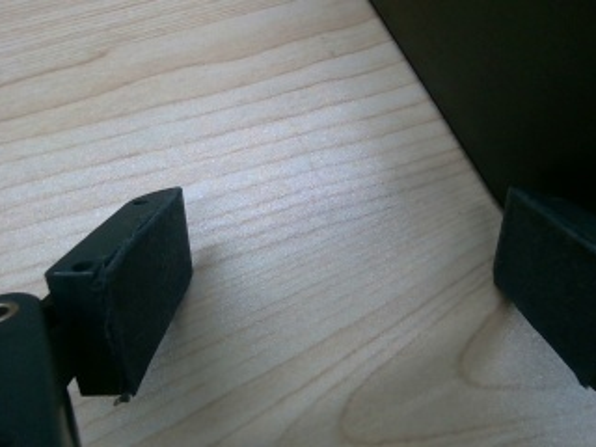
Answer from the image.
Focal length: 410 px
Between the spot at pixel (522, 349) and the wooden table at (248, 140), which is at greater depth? The wooden table at (248, 140).
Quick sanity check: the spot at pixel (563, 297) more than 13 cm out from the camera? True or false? False.
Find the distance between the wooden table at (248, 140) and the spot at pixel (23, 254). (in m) ~0.066 m.
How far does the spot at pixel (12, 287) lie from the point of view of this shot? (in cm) ~10.3 cm.
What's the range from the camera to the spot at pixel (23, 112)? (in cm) ~12.5 cm.
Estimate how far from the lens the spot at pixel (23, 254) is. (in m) ~0.106 m.
